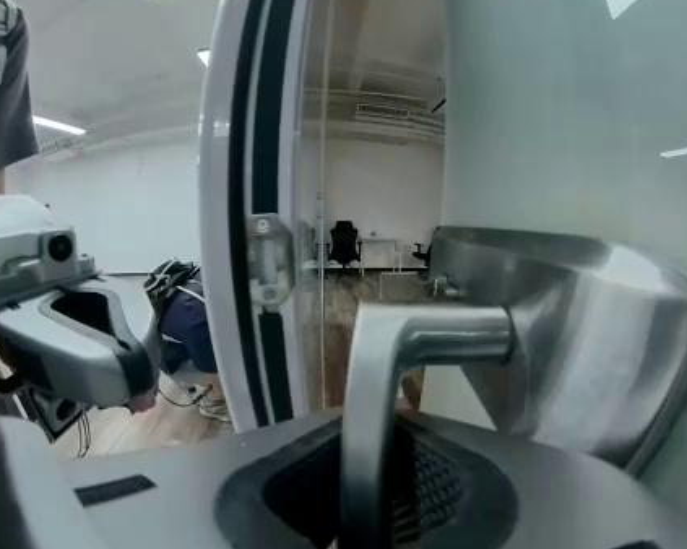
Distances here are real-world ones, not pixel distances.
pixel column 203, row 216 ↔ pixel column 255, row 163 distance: 6.1 cm.
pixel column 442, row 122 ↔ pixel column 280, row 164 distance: 557.7 cm.
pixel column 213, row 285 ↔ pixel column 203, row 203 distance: 6.8 cm.
